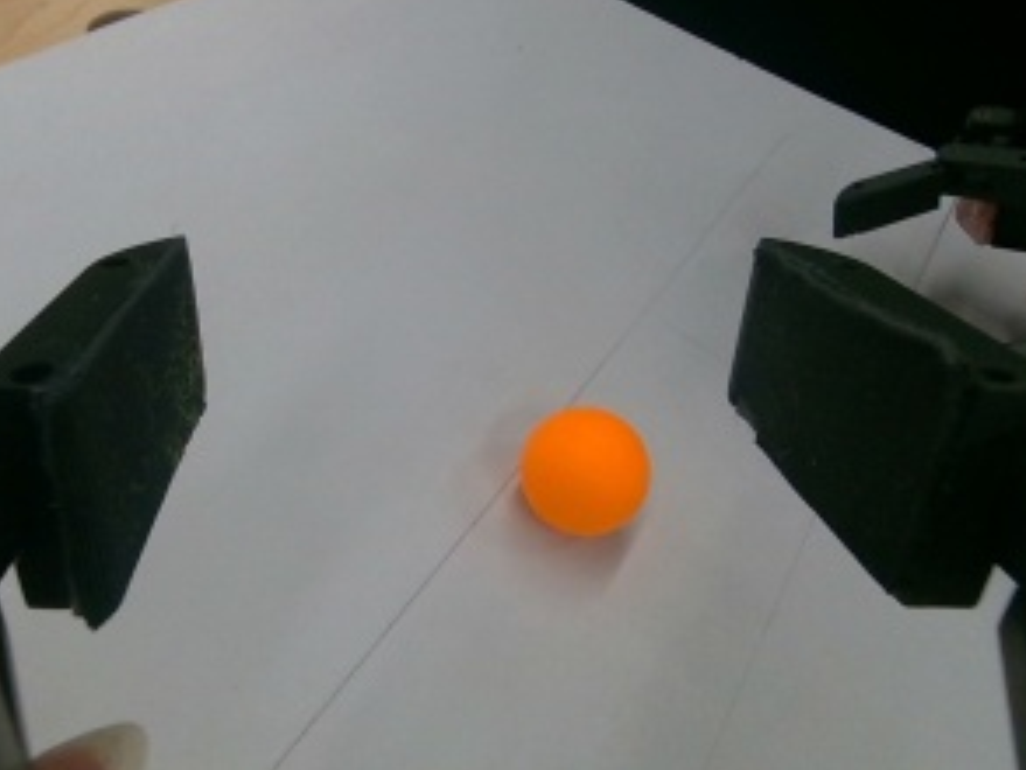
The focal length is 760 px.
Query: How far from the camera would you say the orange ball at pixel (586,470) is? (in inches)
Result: ~8.8 inches
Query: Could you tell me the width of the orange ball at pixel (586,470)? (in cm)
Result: ~3.9 centimetres
